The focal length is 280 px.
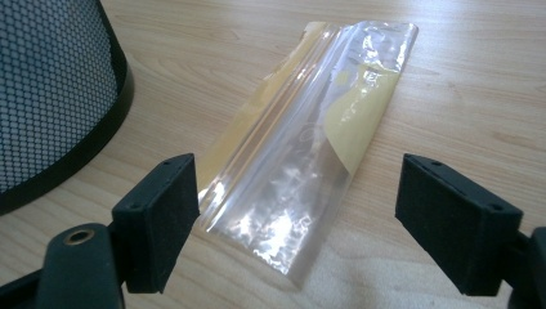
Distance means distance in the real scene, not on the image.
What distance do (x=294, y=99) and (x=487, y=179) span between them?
12.6 cm

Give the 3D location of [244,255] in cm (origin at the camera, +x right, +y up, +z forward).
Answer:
(-1.4, -5.0, 13.9)

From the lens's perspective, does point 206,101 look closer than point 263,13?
Yes

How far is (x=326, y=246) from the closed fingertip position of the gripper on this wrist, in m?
0.050

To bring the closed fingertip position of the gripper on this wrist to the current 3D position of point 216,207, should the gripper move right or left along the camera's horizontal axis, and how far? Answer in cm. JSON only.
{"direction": "left", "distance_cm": 3.9}

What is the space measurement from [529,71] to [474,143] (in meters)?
0.094

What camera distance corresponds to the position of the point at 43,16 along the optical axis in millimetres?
141

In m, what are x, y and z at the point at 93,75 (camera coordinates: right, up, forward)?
(-0.114, 0.051, 0.177)

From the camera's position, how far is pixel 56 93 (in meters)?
0.156

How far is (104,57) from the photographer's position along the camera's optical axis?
18.6cm

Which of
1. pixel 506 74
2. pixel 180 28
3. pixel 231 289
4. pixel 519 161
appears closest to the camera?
pixel 231 289

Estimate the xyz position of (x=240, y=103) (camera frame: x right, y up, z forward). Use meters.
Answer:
(-0.023, 0.038, 0.207)

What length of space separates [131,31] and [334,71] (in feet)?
0.690

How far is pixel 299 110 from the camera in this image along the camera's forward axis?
0.631 feet

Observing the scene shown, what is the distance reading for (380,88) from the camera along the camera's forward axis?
0.658 ft

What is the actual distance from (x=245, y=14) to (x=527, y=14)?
0.858ft

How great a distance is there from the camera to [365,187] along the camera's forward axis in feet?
0.519

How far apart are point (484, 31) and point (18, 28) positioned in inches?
12.91

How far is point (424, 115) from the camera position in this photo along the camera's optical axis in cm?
18.7

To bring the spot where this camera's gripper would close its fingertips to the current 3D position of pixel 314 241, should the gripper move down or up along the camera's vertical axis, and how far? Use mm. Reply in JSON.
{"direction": "down", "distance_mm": 35}

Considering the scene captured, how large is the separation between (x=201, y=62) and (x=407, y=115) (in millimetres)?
170

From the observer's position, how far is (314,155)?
0.551ft

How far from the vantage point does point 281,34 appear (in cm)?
25.9

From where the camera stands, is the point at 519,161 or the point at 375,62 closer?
the point at 519,161

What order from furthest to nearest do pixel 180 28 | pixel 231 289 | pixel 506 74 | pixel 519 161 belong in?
pixel 180 28 → pixel 506 74 → pixel 519 161 → pixel 231 289

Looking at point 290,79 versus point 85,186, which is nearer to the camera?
point 85,186

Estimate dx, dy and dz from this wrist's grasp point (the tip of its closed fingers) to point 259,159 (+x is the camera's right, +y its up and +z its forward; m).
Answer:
(-0.017, 0.006, 0.060)
